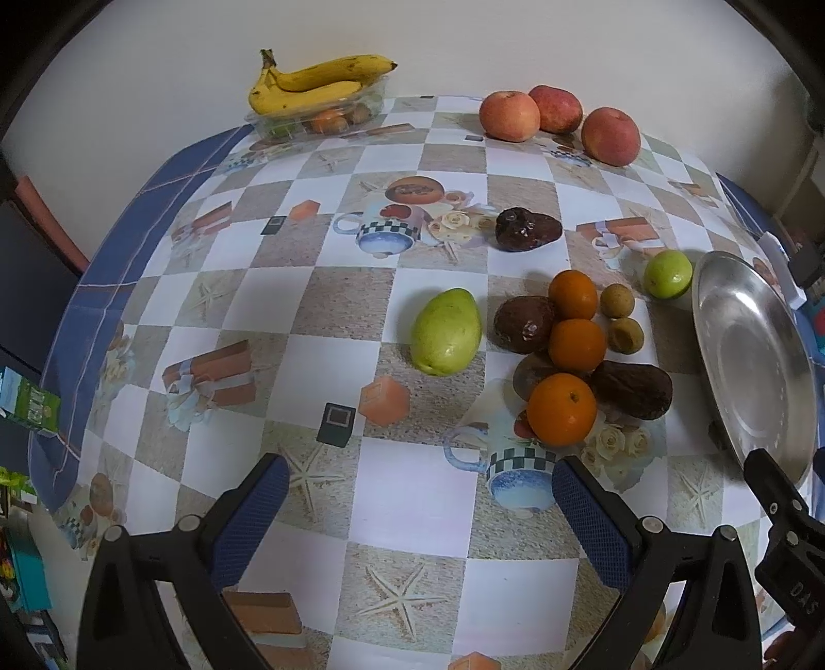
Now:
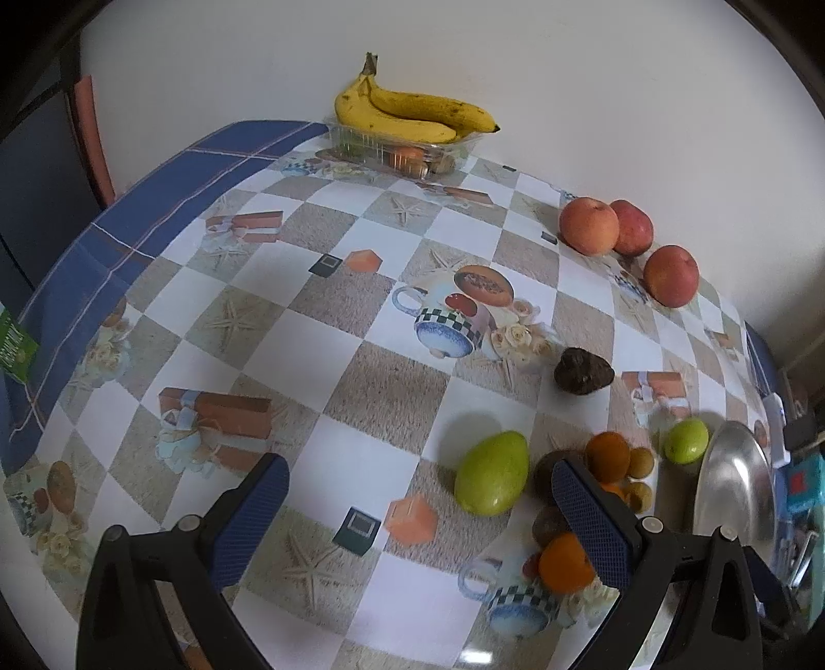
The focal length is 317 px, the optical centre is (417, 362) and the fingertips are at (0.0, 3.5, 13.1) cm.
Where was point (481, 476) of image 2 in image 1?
[425, 331]
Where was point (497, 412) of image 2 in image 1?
[446, 285]
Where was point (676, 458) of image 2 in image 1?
[661, 292]
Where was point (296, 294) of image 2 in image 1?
[254, 255]
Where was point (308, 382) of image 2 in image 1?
[274, 315]
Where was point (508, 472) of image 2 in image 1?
[449, 319]
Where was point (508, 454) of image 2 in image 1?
[446, 304]
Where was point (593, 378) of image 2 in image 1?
[533, 228]
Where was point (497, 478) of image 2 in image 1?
[443, 327]
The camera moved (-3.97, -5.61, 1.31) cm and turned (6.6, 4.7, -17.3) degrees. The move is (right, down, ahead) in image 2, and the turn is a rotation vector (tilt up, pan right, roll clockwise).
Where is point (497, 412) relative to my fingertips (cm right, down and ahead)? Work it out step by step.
Match in image 1: (446, 285)
Lens distortion: small
With the camera's turn undone = (446, 285) rotated by (-6.6, -4.7, 17.3) degrees = (436, 330)
Disparity in y = 330 − 412 = -82 px
Pixels from centre = 330 − 362 = -32 px
Depth = (focal length × move down − pixels from centre × move ahead) / disparity = (317 × (-5.61) − (-32) × 1.31) / (-82) = (-1778.37 − (-41.92)) / (-82) = -1736.45 / (-82) = 21.2 cm
Right of the camera ≈ 5.5 cm
Down from the camera ≈ 3.5 cm
Offset = (right, down, depth) − fingertips = (5.5, 3.5, 21.2) − (0.0, 3.5, 13.1) = (5.5, 0.0, 8.1) cm
If I closed now, would that point be between the fingertips? no
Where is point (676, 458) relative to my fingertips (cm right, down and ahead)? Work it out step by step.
Match in image 1: (661, 292)
Lens distortion: too large to triangulate
Estimated depth ≈ 18.7 cm
Right of the camera ≈ 21.3 cm
Down from the camera ≈ 8.0 cm
Offset = (right, down, depth) − fingertips = (21.3, 8.0, 18.7) − (0.0, 3.5, 13.1) = (21.3, 4.5, 5.6) cm
If I closed now, would that point be between the fingertips? no
